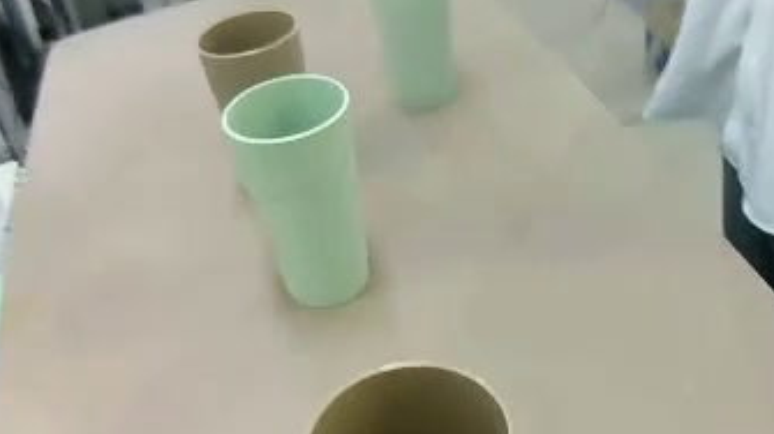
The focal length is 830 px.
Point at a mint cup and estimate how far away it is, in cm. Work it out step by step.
Position in the image: (322, 218)
Endpoints: (281, 76), (310, 305)
Size in the image = sqrt((310 - 281)**2 + (305 - 76)**2) = 231 px
True size ~ 17.4 cm
Distance = focal length * true size / size in the image = 830 * 17.4 / 231 = 62.5 cm
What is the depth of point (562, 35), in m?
2.870
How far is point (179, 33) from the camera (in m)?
1.057
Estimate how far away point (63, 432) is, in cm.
55.0
